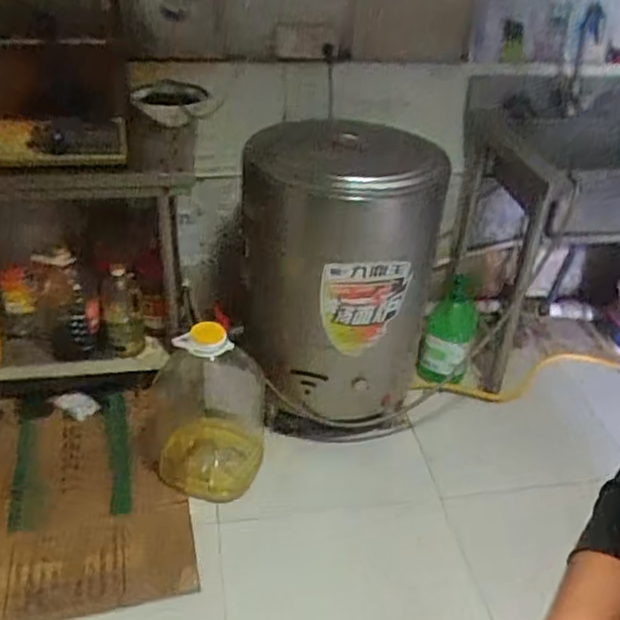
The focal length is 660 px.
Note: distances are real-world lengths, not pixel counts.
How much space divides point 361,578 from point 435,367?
675 mm

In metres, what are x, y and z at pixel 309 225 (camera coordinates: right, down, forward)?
(-0.001, -0.194, 1.509)

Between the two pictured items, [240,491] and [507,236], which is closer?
[240,491]

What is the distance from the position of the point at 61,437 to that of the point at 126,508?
31.7 cm

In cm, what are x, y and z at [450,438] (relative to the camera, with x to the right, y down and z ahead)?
(41.9, 38.3, 196.6)

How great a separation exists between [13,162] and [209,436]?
2.807ft

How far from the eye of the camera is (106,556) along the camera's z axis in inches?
60.98

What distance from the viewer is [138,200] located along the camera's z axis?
1.523m

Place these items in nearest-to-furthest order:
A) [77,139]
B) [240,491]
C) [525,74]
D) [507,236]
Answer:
[77,139] → [240,491] → [525,74] → [507,236]

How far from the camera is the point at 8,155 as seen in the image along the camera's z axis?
4.377 ft

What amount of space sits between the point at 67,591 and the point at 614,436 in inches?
63.22

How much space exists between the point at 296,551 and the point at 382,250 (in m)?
0.805

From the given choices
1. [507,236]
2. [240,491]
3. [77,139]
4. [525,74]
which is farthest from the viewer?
[507,236]

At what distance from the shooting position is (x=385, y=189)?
1.498 meters

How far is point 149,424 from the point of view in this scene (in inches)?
71.36

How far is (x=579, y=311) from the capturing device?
7.565 ft

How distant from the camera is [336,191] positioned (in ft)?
4.819

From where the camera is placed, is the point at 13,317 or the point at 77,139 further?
the point at 13,317

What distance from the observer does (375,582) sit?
169.1 cm

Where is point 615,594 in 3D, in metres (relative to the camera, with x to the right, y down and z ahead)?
(0.169, 0.157, 0.363)

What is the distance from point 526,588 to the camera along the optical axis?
1.734 m

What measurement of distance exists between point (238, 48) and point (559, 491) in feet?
4.946

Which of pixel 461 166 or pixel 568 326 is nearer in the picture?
pixel 461 166
